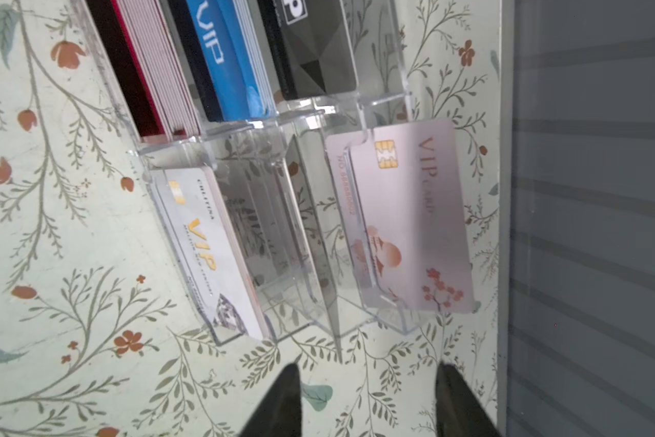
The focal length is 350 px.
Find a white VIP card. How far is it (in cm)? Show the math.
Pixel: (189, 196)
Edge pixels: (179, 169), (234, 331)
Size in the image = sqrt((234 - 179)^2 + (331 - 169)^2) = 171 px
True size: about 8.5 cm
Distance = focal length * true size / size in the image = 350 * 8.5 / 171 = 17.4 cm
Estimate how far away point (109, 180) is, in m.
0.17
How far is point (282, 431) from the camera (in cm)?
6.9
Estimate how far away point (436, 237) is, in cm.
15.3
